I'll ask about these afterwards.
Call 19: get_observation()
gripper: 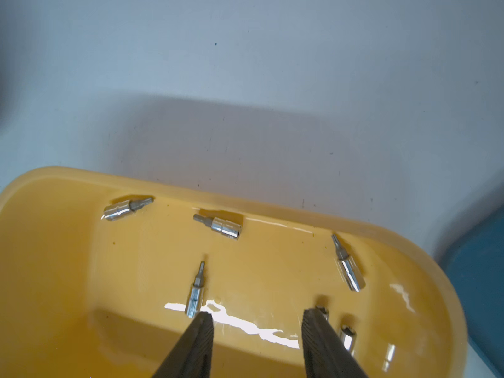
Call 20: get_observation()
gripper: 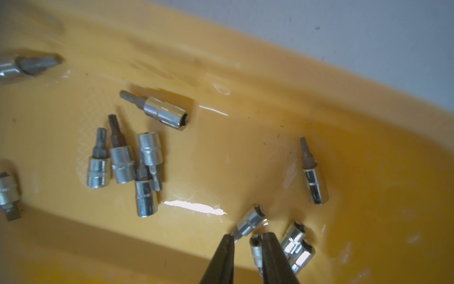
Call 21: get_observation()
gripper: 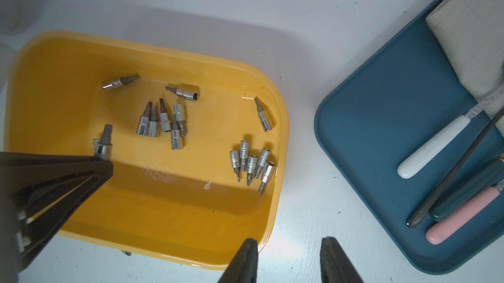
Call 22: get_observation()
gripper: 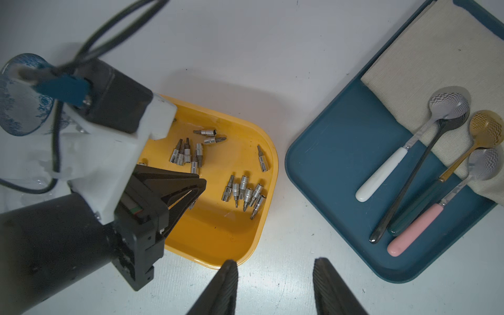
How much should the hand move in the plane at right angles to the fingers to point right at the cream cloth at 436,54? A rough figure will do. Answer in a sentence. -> To face the cream cloth at 436,54 head-on, the hand should translate 22 centimetres to the right and 10 centimetres up.
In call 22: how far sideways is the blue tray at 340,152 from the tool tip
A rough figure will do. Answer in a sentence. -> I need to move sideways to line up with the blue tray at 340,152, and the move is 11 centimetres to the right.
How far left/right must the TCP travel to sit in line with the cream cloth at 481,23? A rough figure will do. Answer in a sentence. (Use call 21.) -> Centering the tool tip on the cream cloth at 481,23 calls for a sideways translation of 20 centimetres to the right.
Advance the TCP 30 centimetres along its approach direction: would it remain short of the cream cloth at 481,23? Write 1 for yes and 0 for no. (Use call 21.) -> 0
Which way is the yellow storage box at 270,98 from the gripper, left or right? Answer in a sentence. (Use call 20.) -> Horizontally, the yellow storage box at 270,98 is offset from the gripper to the right.
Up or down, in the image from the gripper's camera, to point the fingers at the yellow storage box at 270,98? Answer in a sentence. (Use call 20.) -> In the camera picture, the vertical way to aim at the yellow storage box at 270,98 is up.
